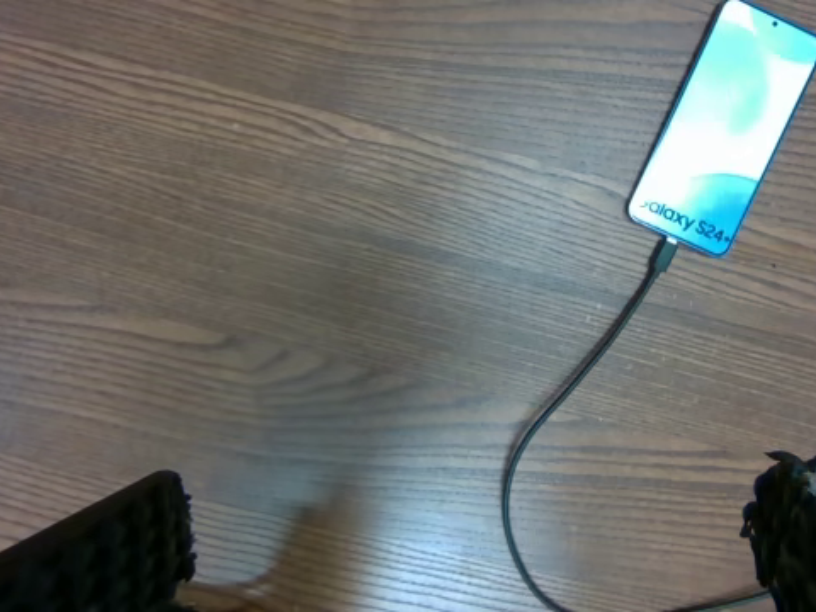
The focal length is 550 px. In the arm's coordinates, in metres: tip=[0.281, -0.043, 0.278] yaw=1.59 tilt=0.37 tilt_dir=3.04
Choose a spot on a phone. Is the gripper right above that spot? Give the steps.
Phone: at (757, 58)
Where the gripper would land: (433, 321)
Error right in the image ≈ 0.210 m
Error up in the image ≈ 0.176 m
Image right, in the arm's axes = (cos(yaw), sin(yaw)) = (cos(1.59), sin(1.59)) = (-0.019, 1.000)
Image up, in the arm's axes = (-sin(yaw), cos(yaw)) = (-1.000, -0.019)
Move = error right × image right + error up × image up = 0.210 × (-0.019, 1.000) + 0.176 × (-1.000, -0.019) = (-0.180, 0.207) m
Goal = tip + move = (0.281, -0.043) + (-0.180, 0.207) = (0.101, 0.164) m
Length of the move = √((-0.180)² + 0.207²) = 0.274 m
Lined up (within 0.02 m)? 0.274 ≥ 0.02, so no
